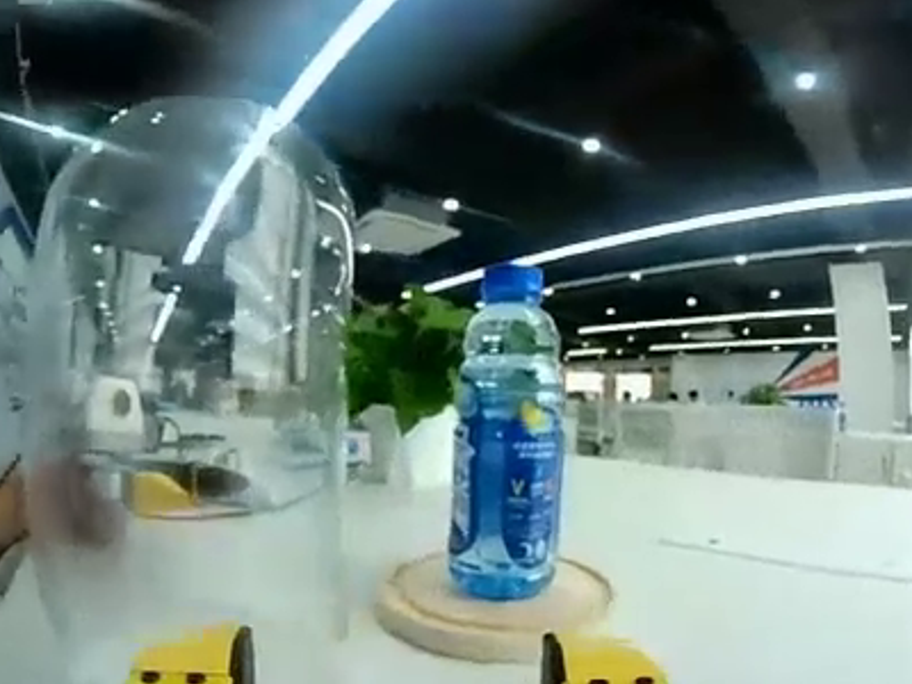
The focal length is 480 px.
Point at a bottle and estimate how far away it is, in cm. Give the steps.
Position in the image: (509, 393)
Opposite edges: (457, 430), (562, 435)
Span in the image = sqrt((562 - 457)**2 + (435 - 430)**2) = 105 px
Real span ~ 6.3 cm
Distance from the camera = focal length * real span / span in the image = 480 * 6.3 / 105 = 28.8 cm
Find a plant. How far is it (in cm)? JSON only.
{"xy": [404, 347], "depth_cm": 69.3}
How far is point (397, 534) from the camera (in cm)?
48.6
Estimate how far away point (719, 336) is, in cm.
429.1
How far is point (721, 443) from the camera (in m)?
0.991
